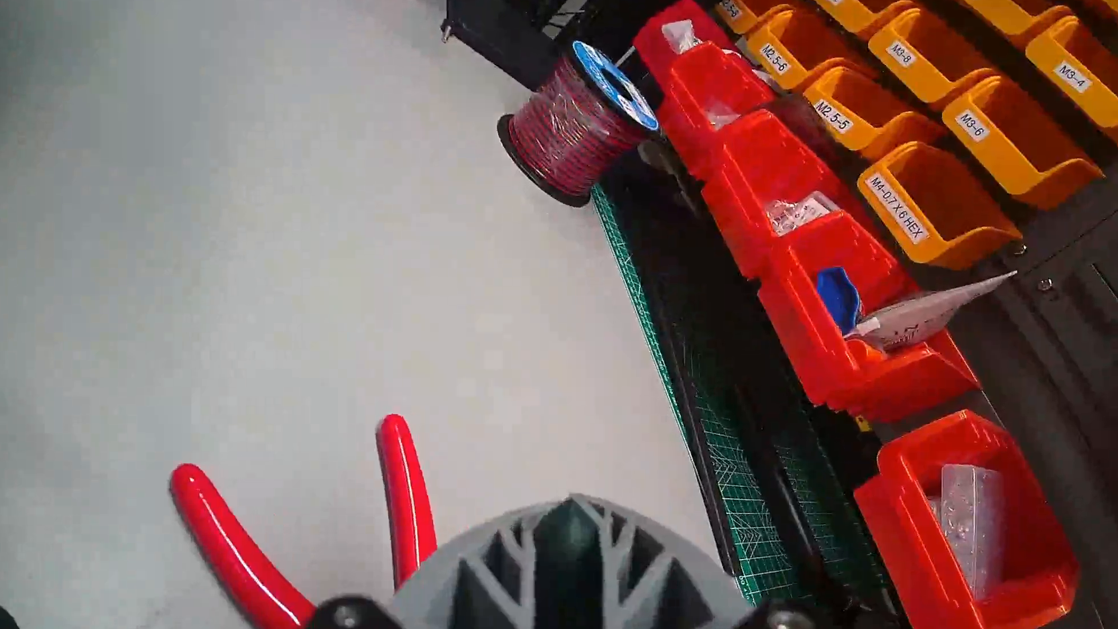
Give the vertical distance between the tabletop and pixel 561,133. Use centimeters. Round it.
It's 4 centimetres up.
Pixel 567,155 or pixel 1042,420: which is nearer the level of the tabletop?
It's pixel 567,155.
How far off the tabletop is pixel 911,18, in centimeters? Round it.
Its height is 29 centimetres.
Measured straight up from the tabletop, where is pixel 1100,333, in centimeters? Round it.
Its height is 25 centimetres.
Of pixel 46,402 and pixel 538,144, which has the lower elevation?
Pixel 46,402 is lower.
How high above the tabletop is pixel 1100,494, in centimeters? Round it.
It's 19 centimetres up.
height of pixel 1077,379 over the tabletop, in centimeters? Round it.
It's 22 centimetres up.
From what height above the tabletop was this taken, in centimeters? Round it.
The camera is at 18 centimetres.
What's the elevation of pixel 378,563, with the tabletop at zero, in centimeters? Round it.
Its height is 0 centimetres.
